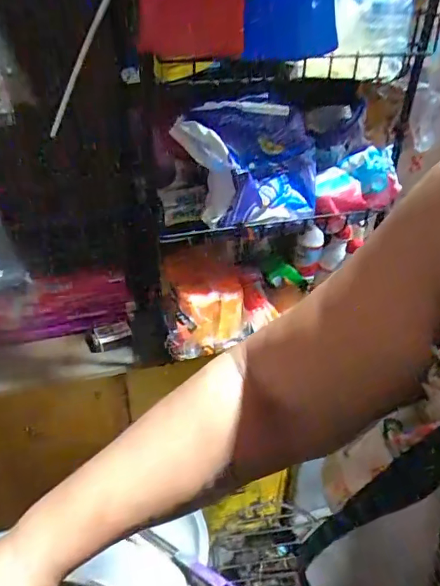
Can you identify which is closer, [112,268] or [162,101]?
[162,101]

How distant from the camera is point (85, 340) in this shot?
0.71 m

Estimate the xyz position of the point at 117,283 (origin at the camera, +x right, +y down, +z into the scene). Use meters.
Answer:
(-0.157, -0.014, 0.737)

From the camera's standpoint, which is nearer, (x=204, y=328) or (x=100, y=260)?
(x=204, y=328)

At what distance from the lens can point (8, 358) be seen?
2.246 feet

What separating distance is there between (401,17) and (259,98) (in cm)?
15.7

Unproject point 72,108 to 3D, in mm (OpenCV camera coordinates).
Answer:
(-144, -180, 477)

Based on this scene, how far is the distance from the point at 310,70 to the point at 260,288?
0.38 meters

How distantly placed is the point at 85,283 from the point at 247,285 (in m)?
0.26

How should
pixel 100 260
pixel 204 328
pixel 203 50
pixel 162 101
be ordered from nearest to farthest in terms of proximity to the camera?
1. pixel 203 50
2. pixel 162 101
3. pixel 204 328
4. pixel 100 260

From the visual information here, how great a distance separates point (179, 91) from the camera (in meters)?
0.49

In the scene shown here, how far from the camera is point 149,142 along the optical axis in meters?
0.55

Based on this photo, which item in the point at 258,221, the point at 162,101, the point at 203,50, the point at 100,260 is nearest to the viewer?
the point at 203,50

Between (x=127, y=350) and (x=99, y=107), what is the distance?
0.34m

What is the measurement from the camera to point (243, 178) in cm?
53.6

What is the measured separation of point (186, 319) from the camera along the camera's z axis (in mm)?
615

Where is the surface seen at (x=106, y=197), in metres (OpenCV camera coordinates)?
(-0.144, -0.122, 0.620)

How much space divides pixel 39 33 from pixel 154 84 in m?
0.12

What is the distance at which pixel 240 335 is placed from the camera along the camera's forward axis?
65.2cm

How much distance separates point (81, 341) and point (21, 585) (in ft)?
1.34

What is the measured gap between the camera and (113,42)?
421 millimetres

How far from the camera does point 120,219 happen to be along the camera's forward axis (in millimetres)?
656

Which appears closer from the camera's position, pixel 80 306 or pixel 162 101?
pixel 162 101
